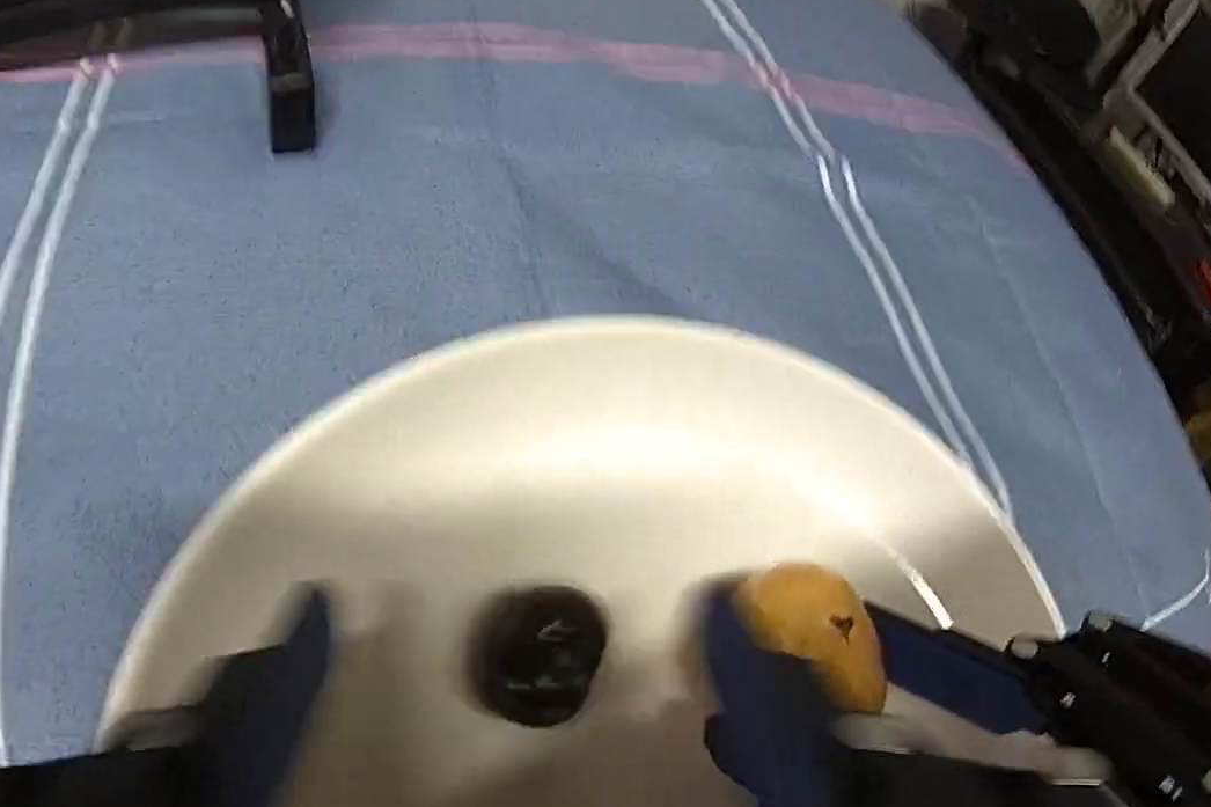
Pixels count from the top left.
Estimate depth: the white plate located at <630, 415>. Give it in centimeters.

17.8cm

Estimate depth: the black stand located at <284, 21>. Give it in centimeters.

22.2cm

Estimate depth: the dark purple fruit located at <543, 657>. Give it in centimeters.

15.0cm

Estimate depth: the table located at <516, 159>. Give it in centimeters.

24.5cm

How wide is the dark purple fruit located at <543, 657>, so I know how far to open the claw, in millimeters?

30mm

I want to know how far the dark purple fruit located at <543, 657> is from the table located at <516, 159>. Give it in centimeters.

17.3cm

